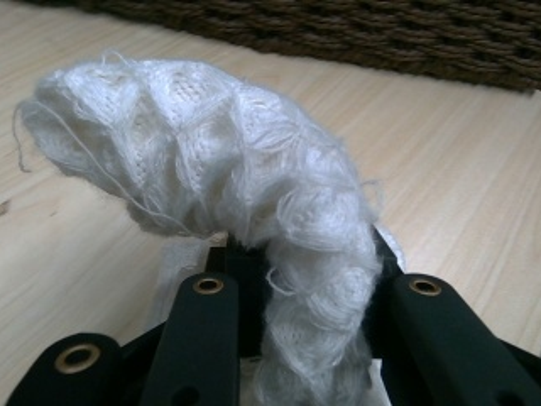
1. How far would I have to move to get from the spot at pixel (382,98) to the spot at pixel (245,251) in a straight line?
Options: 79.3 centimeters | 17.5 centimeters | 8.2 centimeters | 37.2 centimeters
17.5 centimeters
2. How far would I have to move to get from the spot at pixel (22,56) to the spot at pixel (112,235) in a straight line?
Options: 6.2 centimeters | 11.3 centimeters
11.3 centimeters
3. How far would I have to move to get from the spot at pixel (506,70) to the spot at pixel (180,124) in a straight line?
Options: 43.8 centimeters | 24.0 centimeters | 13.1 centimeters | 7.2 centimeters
24.0 centimeters
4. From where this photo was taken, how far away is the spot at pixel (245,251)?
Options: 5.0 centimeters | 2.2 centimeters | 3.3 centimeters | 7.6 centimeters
7.6 centimeters
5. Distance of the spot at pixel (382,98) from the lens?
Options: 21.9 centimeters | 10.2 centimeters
21.9 centimeters
